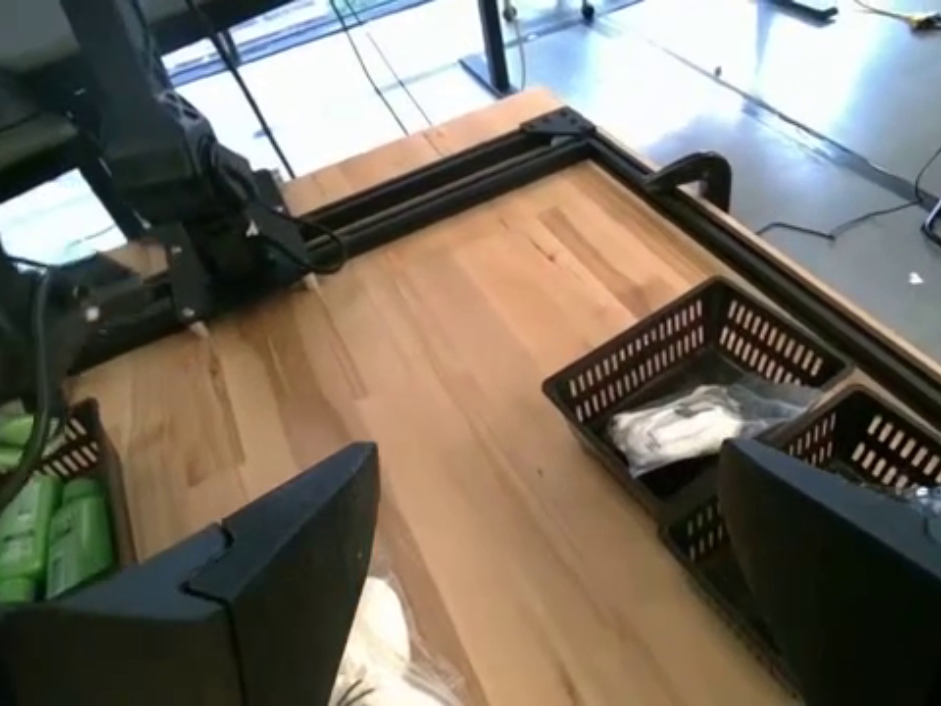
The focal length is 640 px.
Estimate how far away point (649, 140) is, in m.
2.233
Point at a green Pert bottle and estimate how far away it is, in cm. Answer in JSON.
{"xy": [81, 540], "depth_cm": 39.8}
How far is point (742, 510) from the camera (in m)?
0.097
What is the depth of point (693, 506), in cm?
32.8
